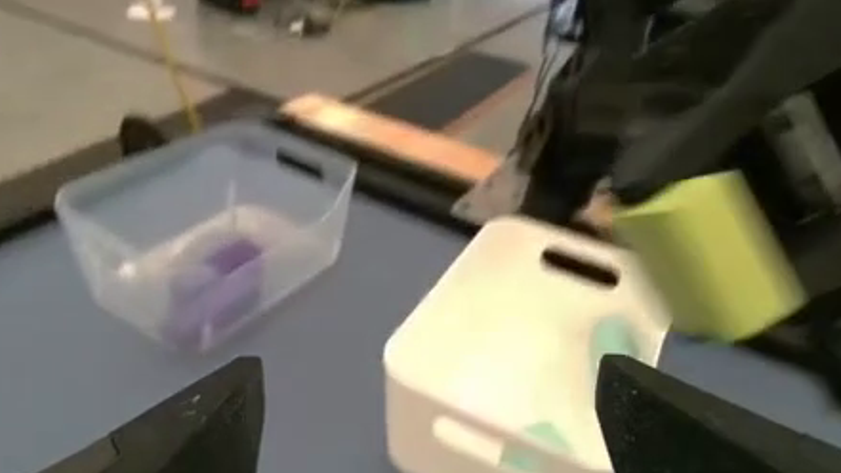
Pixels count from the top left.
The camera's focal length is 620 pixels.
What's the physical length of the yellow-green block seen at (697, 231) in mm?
36 millimetres
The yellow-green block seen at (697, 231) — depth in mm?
127 millimetres
